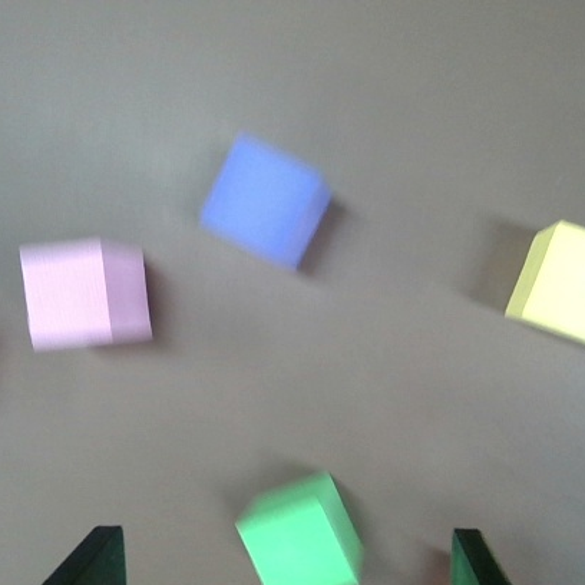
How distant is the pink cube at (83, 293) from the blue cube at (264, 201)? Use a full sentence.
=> The vector from the blue cube at (264, 201) to the pink cube at (83, 293) has a length of 13.7 cm.
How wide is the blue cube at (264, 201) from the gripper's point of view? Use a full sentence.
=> The width across the blue cube at (264, 201) works out to 7.7 cm.
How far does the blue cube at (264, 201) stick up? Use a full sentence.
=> As it sits, the blue cube at (264, 201) is 6.1 cm tall.
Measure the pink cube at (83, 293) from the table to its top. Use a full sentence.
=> As it sits, the pink cube at (83, 293) is 6.2 cm tall.
